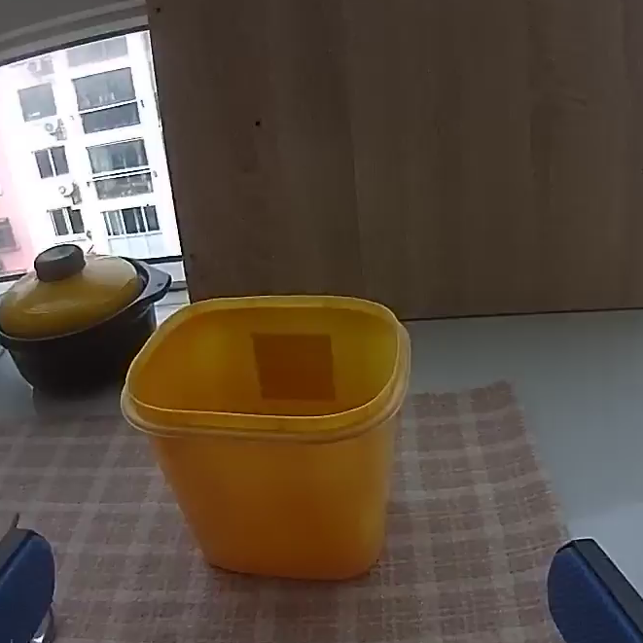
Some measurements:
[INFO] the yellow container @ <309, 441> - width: 13.4 cm.
